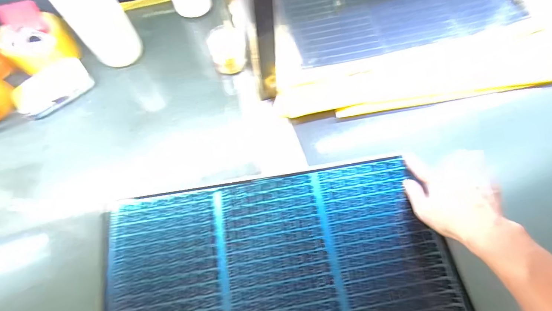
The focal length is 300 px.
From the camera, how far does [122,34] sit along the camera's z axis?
0.488 metres

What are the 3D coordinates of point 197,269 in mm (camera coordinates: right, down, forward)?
(-102, 148, 383)

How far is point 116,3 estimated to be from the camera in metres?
0.458

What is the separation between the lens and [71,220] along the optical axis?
49.1cm

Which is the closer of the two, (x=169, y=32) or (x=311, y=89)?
(x=311, y=89)

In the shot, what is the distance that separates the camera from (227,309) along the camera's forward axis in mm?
363

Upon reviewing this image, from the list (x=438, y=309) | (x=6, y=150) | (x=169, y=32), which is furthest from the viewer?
(x=169, y=32)

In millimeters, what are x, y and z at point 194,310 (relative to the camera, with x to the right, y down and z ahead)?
(-100, 190, 363)

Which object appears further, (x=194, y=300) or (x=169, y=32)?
(x=169, y=32)

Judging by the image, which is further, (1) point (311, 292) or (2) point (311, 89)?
(2) point (311, 89)

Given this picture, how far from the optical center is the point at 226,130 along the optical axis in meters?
0.480

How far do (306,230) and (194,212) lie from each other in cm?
15.5

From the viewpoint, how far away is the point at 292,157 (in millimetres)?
454

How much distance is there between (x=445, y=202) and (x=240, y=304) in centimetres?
27.6

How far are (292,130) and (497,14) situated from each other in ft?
1.467

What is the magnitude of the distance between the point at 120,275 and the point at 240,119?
273 millimetres

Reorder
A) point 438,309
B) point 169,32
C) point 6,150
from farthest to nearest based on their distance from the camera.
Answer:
point 169,32
point 6,150
point 438,309

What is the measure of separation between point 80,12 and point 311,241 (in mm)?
465

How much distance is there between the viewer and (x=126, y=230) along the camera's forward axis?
0.398 metres

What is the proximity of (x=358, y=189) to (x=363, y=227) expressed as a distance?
0.174ft

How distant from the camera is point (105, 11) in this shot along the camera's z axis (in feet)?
1.488

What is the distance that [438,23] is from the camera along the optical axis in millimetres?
543

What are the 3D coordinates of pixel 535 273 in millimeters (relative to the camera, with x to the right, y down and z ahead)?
(223, 101, 254)
